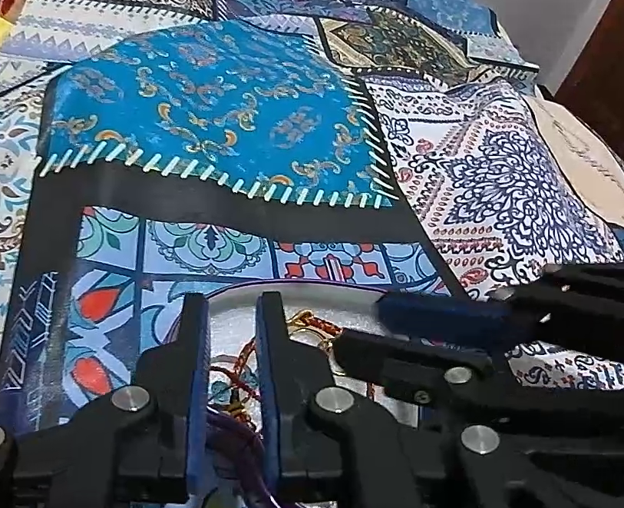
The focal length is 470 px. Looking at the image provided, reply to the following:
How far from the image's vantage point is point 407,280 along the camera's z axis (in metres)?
0.26

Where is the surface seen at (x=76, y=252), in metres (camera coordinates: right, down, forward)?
(-0.103, 0.001, 0.189)

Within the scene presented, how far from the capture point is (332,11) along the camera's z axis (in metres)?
0.50

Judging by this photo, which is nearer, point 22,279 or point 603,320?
point 603,320

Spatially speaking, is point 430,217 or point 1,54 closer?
point 430,217

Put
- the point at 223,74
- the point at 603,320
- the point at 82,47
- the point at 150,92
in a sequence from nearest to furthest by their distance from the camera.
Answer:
the point at 603,320 < the point at 150,92 < the point at 223,74 < the point at 82,47

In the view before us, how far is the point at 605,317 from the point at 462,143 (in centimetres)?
22.2

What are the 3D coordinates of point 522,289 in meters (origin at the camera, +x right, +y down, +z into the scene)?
(0.077, 0.015, 0.161)

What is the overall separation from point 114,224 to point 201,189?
0.05 m

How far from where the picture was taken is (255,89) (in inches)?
12.01

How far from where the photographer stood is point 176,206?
22.5cm

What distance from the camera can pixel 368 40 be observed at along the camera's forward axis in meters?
0.48

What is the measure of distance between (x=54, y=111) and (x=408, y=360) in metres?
0.22

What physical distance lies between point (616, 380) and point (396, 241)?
0.15 meters

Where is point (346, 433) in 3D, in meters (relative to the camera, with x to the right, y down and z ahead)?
(0.007, 0.030, 0.076)

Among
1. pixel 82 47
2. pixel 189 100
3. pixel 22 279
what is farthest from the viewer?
pixel 82 47

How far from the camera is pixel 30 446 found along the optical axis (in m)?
0.07

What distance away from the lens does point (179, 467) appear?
7.0cm

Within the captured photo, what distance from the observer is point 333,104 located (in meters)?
0.33

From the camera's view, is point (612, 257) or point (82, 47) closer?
point (612, 257)

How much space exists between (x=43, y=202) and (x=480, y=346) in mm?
206

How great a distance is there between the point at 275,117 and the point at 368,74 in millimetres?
126

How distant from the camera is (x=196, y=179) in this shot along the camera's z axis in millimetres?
239
